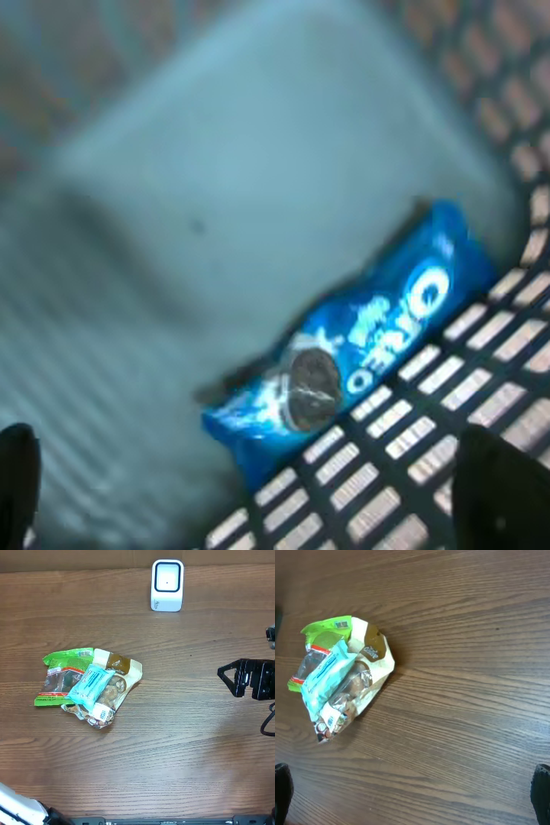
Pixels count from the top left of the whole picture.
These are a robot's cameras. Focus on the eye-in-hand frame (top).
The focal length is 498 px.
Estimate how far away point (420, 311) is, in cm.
28.5
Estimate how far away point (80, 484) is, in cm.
30.8
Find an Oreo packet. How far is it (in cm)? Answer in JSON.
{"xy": [360, 360], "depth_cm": 28.3}
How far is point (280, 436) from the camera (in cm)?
28.2
